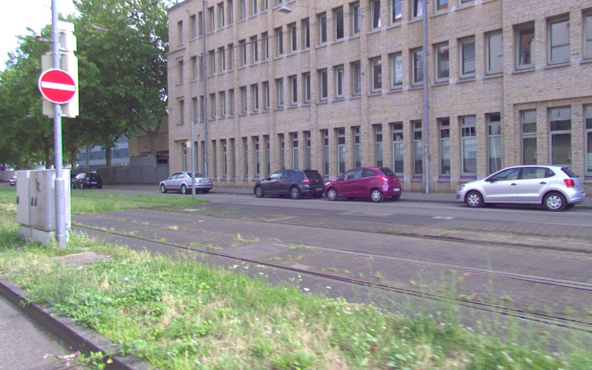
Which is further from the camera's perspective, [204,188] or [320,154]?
[204,188]

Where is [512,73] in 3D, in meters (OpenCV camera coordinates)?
(9.12, -4.57, 17.04)

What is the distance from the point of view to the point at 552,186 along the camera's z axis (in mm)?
12383

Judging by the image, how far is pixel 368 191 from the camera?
57.1 ft

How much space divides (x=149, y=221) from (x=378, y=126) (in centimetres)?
1370

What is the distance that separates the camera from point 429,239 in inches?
323

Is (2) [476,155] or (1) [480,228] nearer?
(1) [480,228]

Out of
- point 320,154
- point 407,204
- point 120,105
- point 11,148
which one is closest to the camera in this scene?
point 407,204

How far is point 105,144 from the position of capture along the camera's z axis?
1625 inches

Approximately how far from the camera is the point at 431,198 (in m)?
18.0

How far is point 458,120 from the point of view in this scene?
19.1 m

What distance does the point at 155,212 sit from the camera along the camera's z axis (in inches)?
627

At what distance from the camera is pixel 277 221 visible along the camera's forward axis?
11745 mm

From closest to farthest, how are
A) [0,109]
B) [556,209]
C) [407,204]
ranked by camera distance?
[556,209] → [407,204] → [0,109]

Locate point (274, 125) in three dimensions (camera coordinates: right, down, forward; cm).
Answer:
(-137, -380, 2766)

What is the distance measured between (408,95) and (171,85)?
22.9 metres

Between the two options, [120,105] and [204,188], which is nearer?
[204,188]

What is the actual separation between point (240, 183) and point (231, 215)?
16501mm

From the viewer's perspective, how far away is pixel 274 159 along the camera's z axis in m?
27.7

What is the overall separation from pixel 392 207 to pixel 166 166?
26688mm

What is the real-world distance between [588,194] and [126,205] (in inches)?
689

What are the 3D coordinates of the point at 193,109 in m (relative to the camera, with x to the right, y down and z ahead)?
(-8.42, -6.04, 34.77)

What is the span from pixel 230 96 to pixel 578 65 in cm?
2236
